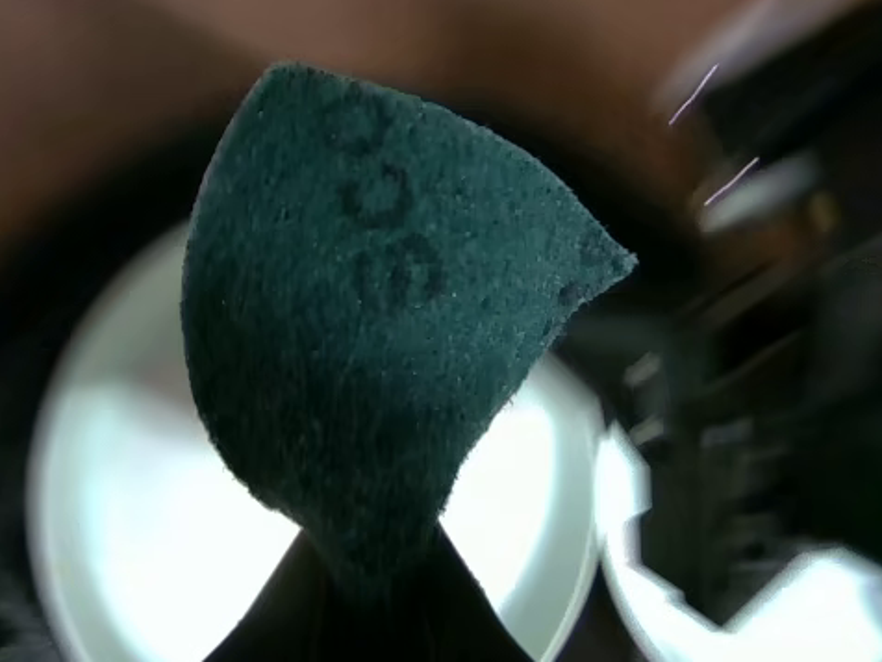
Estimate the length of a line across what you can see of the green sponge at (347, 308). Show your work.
True size ≈ 5.2 cm
Opposite edges: (232, 468), (479, 127)
Apparent size = √((479 - 232)² + (468 - 127)²) = 421 px
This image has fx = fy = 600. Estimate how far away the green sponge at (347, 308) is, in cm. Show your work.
Depth = focal length · true size / apparent size = 600 · 5.2 / 421 = 7.4 cm
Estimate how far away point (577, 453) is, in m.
0.243
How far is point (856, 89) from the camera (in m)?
0.120
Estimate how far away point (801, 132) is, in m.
0.118
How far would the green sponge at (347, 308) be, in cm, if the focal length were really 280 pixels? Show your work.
Depth = focal length · true size / apparent size = 280 · 5.2 / 421 = 3.5 cm
